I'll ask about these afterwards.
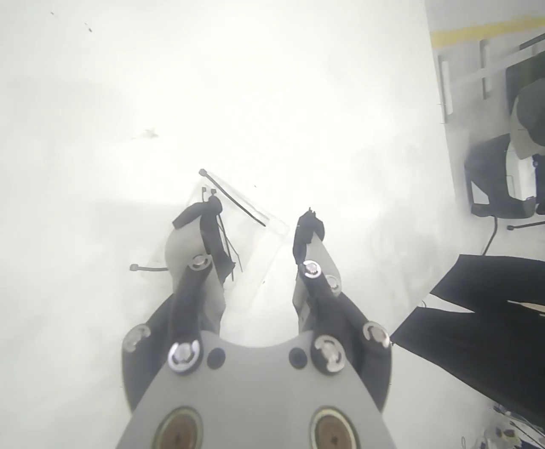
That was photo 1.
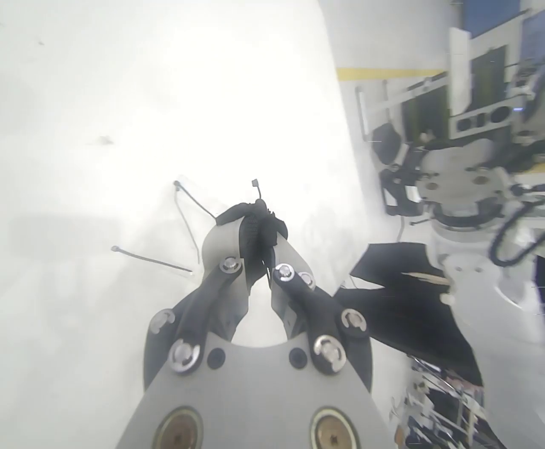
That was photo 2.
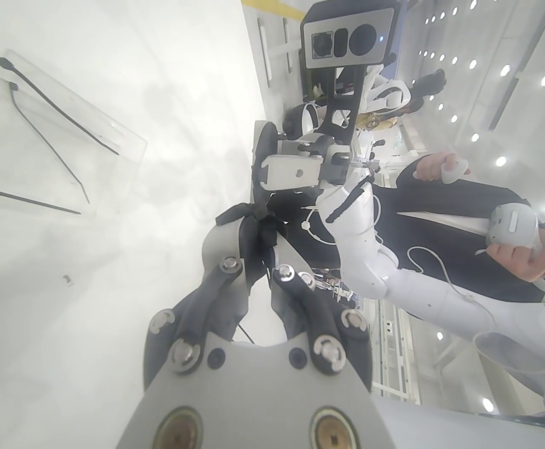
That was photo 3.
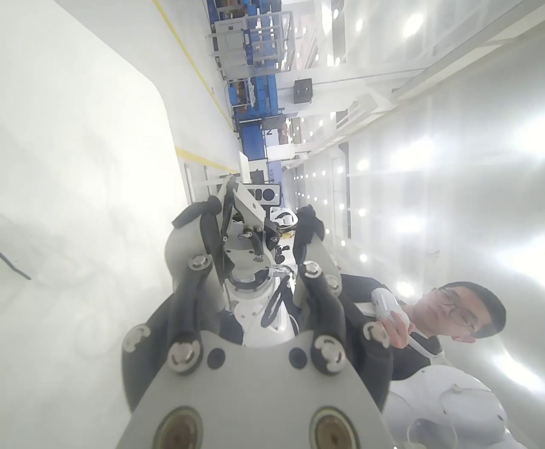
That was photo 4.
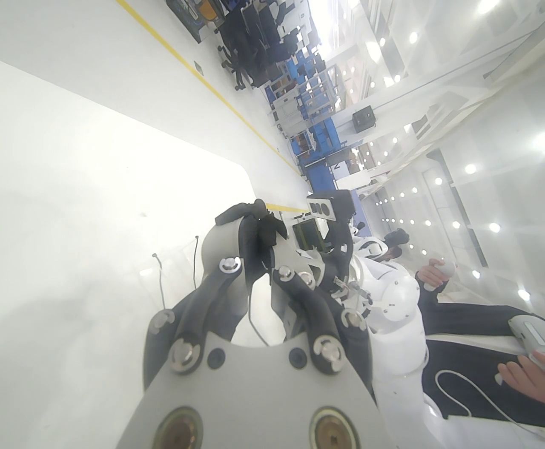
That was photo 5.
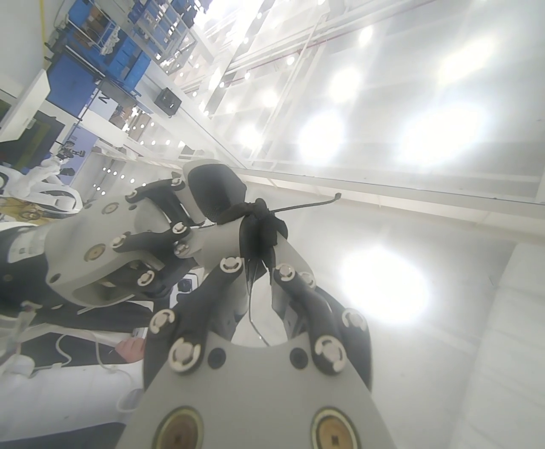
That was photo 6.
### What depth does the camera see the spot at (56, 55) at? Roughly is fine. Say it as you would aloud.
three hundred thirty-six centimetres

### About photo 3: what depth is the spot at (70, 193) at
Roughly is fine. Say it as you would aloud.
eighteen centimetres

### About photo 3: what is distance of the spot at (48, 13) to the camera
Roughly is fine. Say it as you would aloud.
sixteen centimetres

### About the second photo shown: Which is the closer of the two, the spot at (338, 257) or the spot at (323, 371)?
the spot at (323, 371)

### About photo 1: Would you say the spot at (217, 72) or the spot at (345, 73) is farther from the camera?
the spot at (345, 73)

